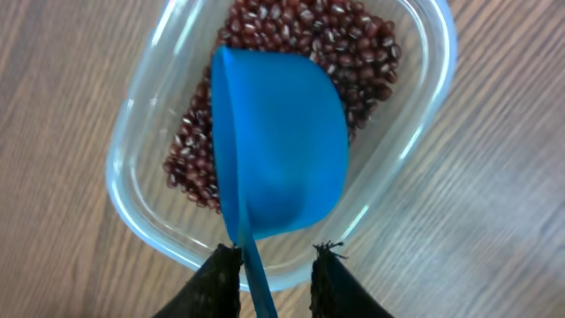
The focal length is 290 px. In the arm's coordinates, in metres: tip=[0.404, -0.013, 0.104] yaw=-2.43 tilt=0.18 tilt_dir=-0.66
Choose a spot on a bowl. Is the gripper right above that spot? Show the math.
Bowl: pixel (179, 228)
Spot straight below the gripper: (281, 227)
Offset right in the picture ≈ -0.081 m
Offset up in the picture ≈ -0.050 m
Picture right, in the arm's axes = (cos(yaw), sin(yaw)) = (cos(-2.43), sin(-2.43)) = (-0.757, -0.653)
Picture up, in the arm's axes = (-sin(yaw), cos(yaw)) = (0.653, -0.757)
Move = offset right * picture right + offset up * picture up = -0.081 * (-0.757, -0.653) + (-0.050) * (0.653, -0.757) = (0.029, 0.091) m
New position = tip + move = (0.404, -0.013) + (0.029, 0.091) = (0.433, 0.078) m
Length of the move = sqrt(0.029^2 + 0.091^2) = 0.096 m
Lined up (within 0.02 m)? 0.096 >= 0.02, so no
